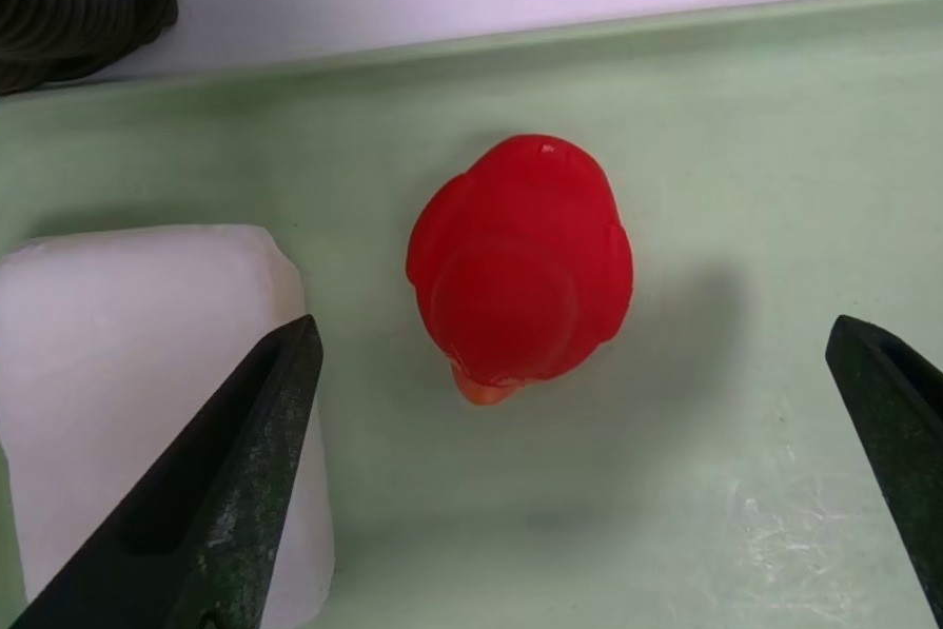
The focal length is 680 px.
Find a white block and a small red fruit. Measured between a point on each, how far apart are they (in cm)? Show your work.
White block: at (124, 384), depth ≈ 13.3 cm
Small red fruit: at (519, 262), depth ≈ 12.1 cm
Gap across the image ≈ 8.1 cm
Depth gap = 13.3 - 12.1 = 1.2 cm
Total distance = √(gap across the image² + depth gap²) = √(8.1² + 1.2²) = 8.2 cm
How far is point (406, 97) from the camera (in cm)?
15.6
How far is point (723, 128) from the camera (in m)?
0.154
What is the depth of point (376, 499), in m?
0.163
